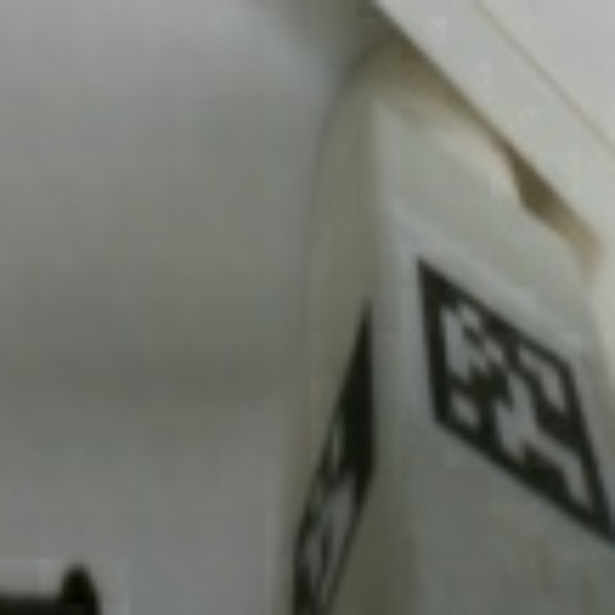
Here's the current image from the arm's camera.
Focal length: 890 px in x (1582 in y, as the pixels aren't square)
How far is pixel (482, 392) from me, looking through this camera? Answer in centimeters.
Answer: approx. 8.6 centimeters
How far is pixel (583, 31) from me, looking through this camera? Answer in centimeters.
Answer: approx. 11.5 centimeters
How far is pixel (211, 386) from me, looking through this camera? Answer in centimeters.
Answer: approx. 16.0 centimeters
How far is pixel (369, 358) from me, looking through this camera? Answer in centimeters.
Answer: approx. 8.5 centimeters
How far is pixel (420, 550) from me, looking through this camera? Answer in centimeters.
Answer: approx. 6.6 centimeters
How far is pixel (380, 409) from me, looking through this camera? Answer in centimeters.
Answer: approx. 7.7 centimeters
